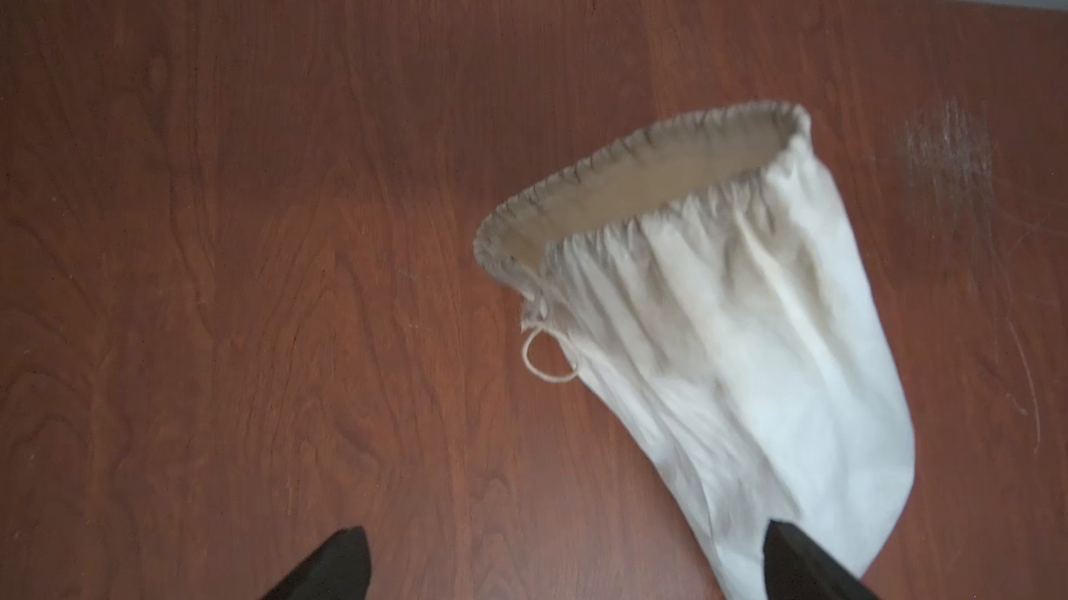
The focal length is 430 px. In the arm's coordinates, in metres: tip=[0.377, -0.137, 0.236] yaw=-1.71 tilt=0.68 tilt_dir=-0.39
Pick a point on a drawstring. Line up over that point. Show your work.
Drawstring: at (554, 379)
Where the gripper would land: (509, 434)
Gap right in the image ≈ 0.032 m
Gap up in the image ≈ 0.036 m
Image right, in the arm's axes = (cos(yaw), sin(yaw)) = (cos(-1.71), sin(-1.71)) = (-0.139, -0.990)
Image up, in the arm's axes = (-sin(yaw), cos(yaw)) = (0.990, -0.139)
Move = gap right · image right + gap up · image up = 0.032 · (-0.139, -0.990) + 0.036 · (0.990, -0.139) = (0.031, -0.037) m
Target = tip + move = (0.377, -0.137) + (0.031, -0.037) = (0.408, -0.174) m
Distance to move = √(0.031² + (-0.037)²) = 0.048 m
Already lined up (within 0.02 m)? 0.048 ≥ 0.02, so no
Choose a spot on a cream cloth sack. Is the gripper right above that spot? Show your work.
Cream cloth sack: at (677, 254)
Where the gripper would land: (509, 434)
Gap right in the image ≈ 0.043 m
Gap up in the image ≈ 0.071 m
Image right, in the arm's axes = (cos(yaw), sin(yaw)) = (cos(-1.71), sin(-1.71)) = (-0.139, -0.990)
Image up, in the arm's axes = (-sin(yaw), cos(yaw)) = (0.990, -0.139)
Move = gap right · image right + gap up · image up = 0.043 · (-0.139, -0.990) + 0.071 · (0.990, -0.139) = (0.064, -0.052) m
Target = tip + move = (0.377, -0.137) + (0.064, -0.052) = (0.441, -0.189) m
Distance to move = √(0.064² + (-0.052)²) = 0.082 m
Lined up (within 0.02 m)? 0.082 ≥ 0.02, so no
